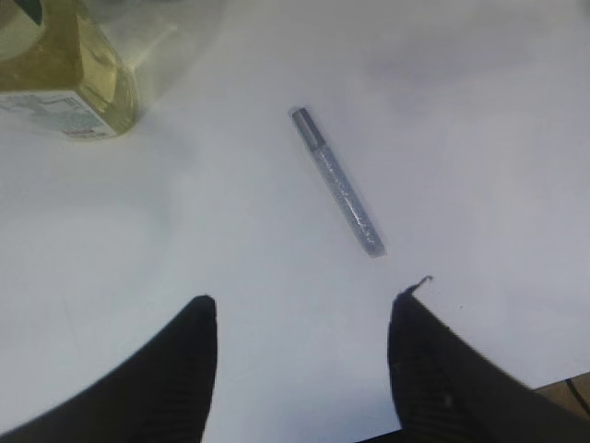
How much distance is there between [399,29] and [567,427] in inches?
14.01

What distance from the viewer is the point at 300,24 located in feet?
1.177

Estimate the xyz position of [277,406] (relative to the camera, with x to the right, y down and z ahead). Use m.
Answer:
(-0.014, 0.151, 0.345)

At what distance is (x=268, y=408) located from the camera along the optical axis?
344mm

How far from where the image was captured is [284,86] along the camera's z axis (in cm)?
35.5

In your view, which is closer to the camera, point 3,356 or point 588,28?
point 3,356

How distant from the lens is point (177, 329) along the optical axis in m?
0.098

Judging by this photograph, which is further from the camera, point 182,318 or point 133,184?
point 133,184

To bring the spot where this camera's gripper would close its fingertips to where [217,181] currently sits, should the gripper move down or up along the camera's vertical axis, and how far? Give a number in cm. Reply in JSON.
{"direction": "up", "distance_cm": 5.1}

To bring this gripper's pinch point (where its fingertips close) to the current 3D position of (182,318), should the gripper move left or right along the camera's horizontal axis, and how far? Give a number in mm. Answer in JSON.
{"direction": "left", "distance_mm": 28}

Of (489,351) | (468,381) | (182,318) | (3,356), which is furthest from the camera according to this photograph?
(489,351)

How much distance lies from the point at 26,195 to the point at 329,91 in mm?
235

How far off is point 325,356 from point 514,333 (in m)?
0.160

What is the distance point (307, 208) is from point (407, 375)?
254 millimetres

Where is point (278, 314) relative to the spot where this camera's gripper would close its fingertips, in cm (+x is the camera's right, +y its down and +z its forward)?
(-1.5, 5.1, 22.7)

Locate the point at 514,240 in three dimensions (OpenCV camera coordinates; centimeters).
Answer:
(18.2, 2.8, 38.0)

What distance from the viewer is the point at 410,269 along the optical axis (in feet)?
1.200

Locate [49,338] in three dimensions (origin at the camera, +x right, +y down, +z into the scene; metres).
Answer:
(-0.173, 0.092, 0.321)

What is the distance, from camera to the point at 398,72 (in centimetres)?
37.0

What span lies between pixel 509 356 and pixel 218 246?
255 mm

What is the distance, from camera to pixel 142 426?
6.7 centimetres

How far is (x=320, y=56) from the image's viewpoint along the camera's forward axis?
0.360m

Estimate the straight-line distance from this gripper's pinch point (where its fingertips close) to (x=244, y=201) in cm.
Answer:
23.2

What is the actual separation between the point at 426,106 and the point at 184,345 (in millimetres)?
328

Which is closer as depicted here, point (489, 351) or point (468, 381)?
point (468, 381)

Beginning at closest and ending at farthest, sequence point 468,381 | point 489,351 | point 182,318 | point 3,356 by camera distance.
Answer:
point 468,381
point 182,318
point 3,356
point 489,351

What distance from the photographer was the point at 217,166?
1.129 ft
